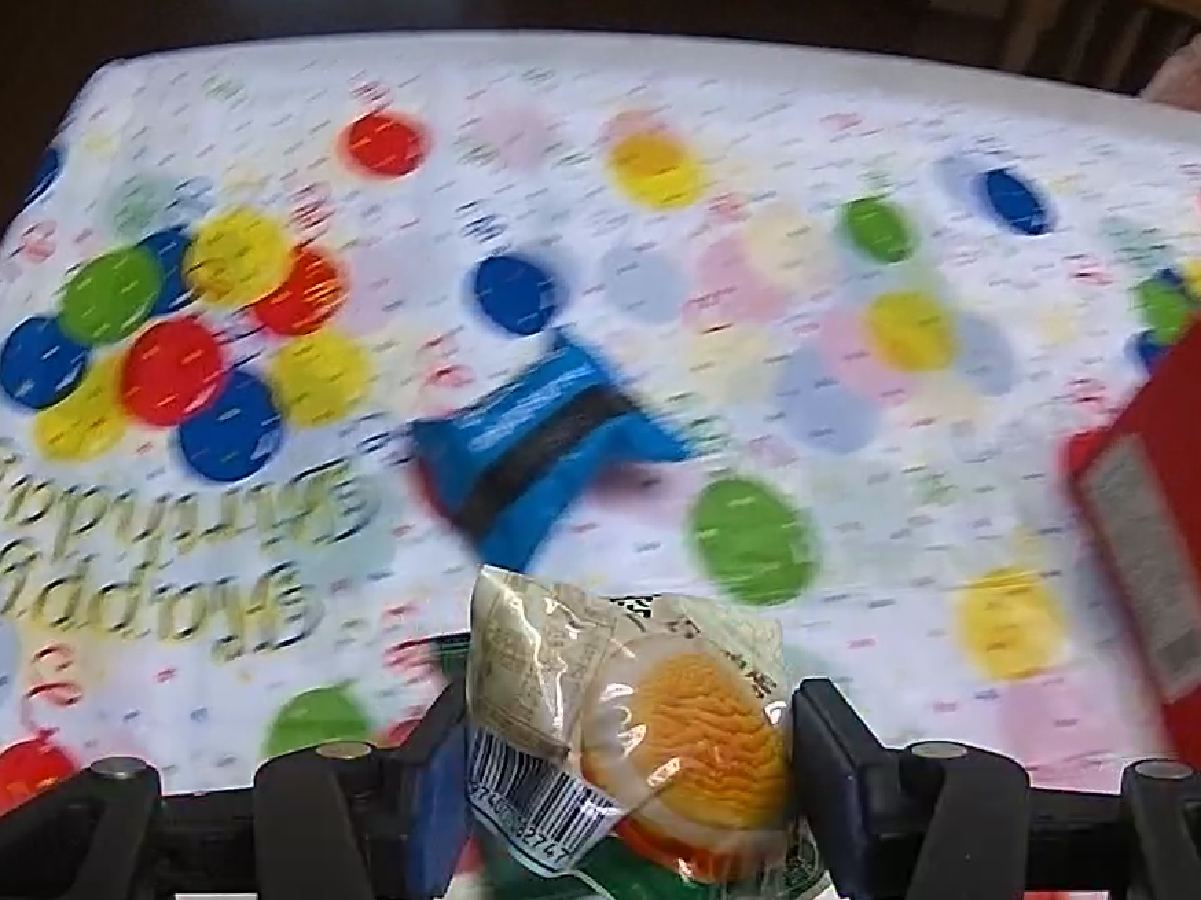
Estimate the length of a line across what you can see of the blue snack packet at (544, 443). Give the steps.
Real span ≈ 7.0 cm
Edges: (446, 513), (621, 390)
Span in pixels = √((621 − 446)² + (513 − 390)²) = 214 px
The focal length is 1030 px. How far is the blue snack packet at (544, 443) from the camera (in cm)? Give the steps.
Distance = focal length × real span ÷ span in pixels = 1030 × 7.0 ÷ 214 = 33.7 cm
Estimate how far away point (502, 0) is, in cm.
184.6
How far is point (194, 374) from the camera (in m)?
0.358
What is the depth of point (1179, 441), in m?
0.331
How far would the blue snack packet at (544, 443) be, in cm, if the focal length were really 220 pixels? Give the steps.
Distance = focal length × real span ÷ span in pixels = 220 × 7.0 ÷ 214 = 7.2 cm
